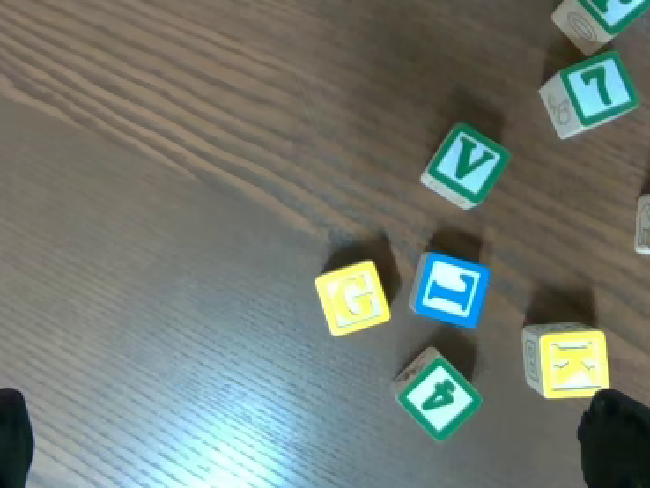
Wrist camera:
Would the claim 'the yellow block at pixel (349, 286) sits to the left of the blue block at pixel (450, 286) from the camera's view' be accurate? yes
In a sideways sweep starting at the far right edge of the camera view, does the gripper line up with the blue block at pixel (450, 286) before or after its current spot? before
